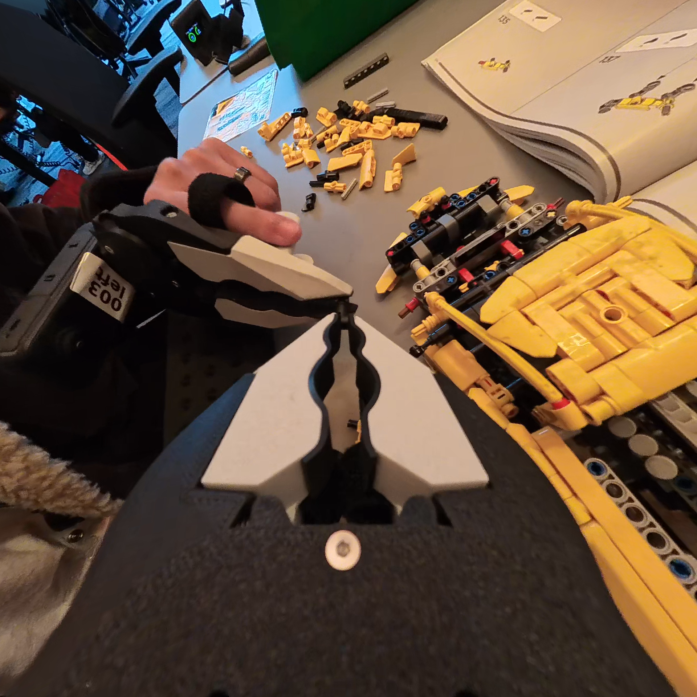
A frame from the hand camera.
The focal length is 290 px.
| measured depth of the grey table at x=358, y=233 | 25.9cm |
| front-most of pixel x=693, y=554, pixel x=207, y=7 | Pixel x=693, y=554 |
| pixel x=438, y=213 range from camera | 20.7cm |
| farthest of pixel x=304, y=241 and pixel x=90, y=169 | Pixel x=90, y=169 |
| sensor-to-pixel x=228, y=339 distance | 24.7cm |
| pixel x=9, y=629 z-depth | 19.7cm |
